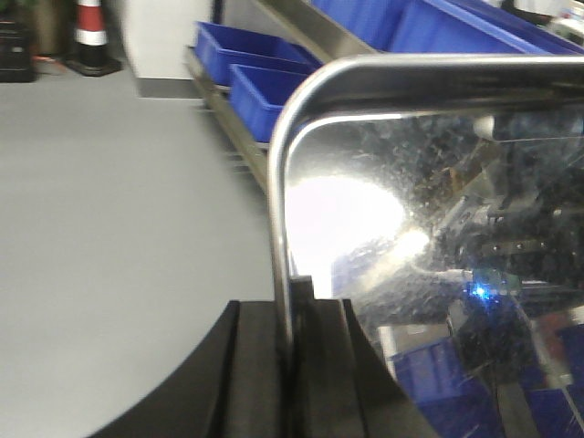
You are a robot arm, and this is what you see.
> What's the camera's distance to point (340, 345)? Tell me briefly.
It's 10.5 cm away.
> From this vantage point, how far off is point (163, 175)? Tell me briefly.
About 183.7 cm.
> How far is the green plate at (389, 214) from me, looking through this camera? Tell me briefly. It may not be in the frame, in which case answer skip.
skip
